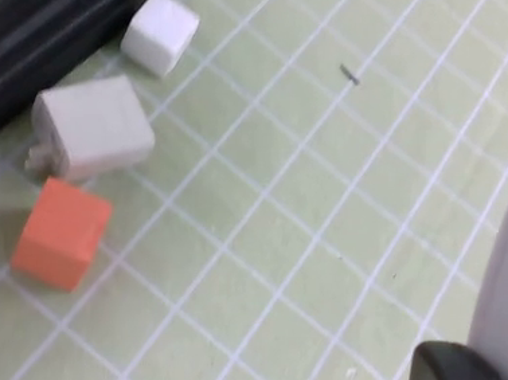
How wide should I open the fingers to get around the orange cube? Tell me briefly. The width of the orange cube is 0.04m.
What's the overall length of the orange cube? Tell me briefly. A ruler laid along the orange cube would read about 0.05m.
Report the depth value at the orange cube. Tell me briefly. Looking through the camera, the orange cube is about 0.39m away.
